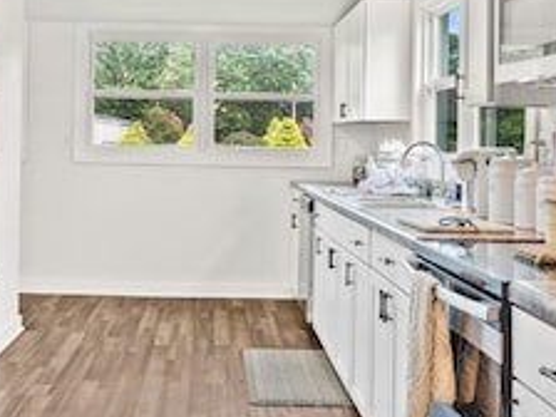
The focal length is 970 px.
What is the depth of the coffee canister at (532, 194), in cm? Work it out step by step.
Opposite edges: (535, 164), (520, 231)
Real size: about 22.2 cm
Apparent size = sqrt((535 - 520)^2 + (231 - 164)^2) = 69 px
Distance = focal length * real size / apparent size = 970 * 22.2 / 69 = 312.1 cm
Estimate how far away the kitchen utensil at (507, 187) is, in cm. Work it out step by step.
Opposite edges: (517, 157), (500, 224)
Real size: about 24.2 cm
Apparent size = sqrt((517 - 500)^2 + (224 - 157)^2) = 69 px
Distance = focal length * real size / apparent size = 970 * 24.2 / 69 = 340.2 cm
